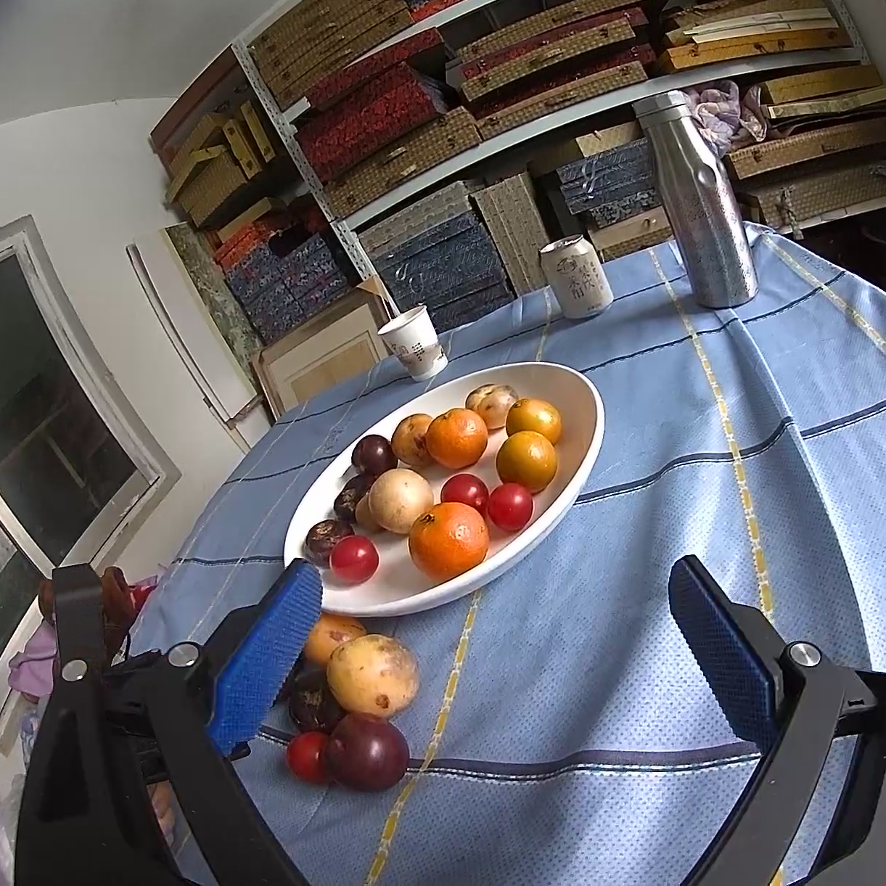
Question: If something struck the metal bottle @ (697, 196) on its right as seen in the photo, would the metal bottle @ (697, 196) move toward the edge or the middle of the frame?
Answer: The middle

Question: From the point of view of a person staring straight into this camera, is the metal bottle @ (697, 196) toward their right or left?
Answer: Left

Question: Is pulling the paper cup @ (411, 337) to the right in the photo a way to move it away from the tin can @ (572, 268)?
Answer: No

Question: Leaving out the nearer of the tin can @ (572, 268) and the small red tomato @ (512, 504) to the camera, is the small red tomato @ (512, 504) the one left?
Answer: No

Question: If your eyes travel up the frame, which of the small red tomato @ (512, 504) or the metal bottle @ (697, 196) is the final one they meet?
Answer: The metal bottle

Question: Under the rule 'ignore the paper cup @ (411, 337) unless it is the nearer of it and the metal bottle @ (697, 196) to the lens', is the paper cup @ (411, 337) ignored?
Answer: Yes

